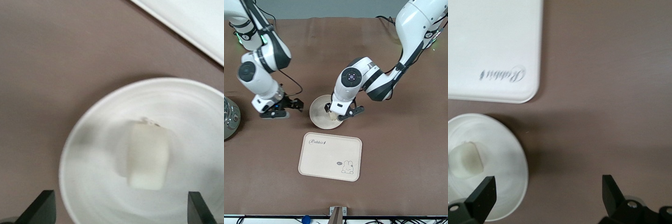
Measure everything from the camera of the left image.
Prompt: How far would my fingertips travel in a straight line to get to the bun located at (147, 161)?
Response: It measures 2.8 in.

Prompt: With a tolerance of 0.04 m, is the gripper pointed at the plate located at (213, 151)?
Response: Nope

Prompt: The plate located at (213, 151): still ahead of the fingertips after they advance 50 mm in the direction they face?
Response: Yep

